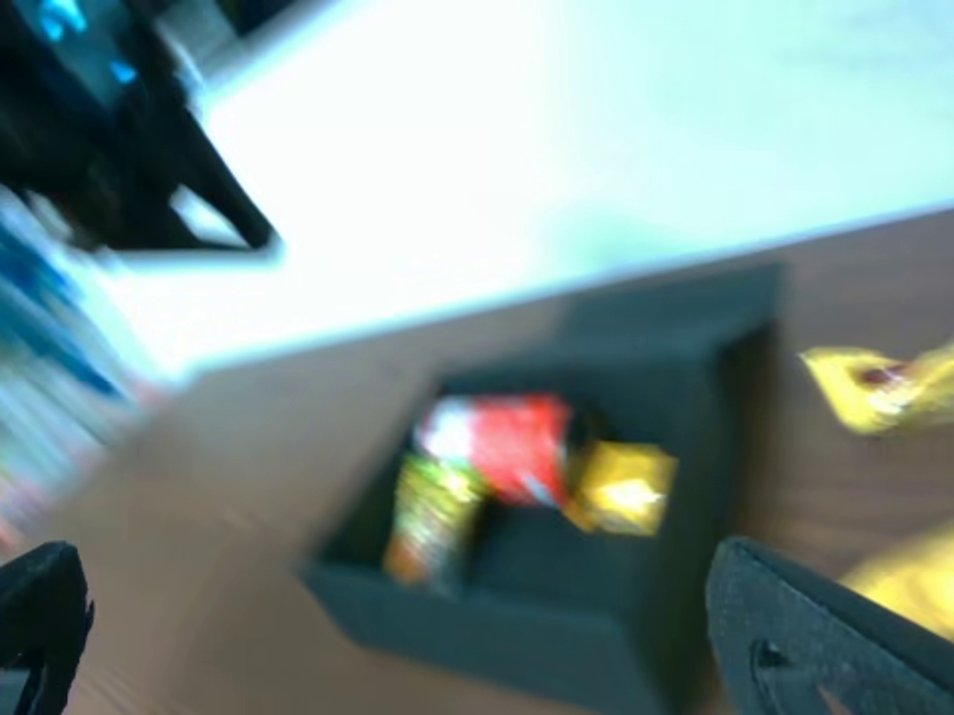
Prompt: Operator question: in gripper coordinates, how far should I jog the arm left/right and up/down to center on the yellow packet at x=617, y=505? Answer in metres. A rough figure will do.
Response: 0.13 to the right, 0.16 down

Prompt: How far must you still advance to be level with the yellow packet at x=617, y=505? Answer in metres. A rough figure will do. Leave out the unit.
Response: 0.23

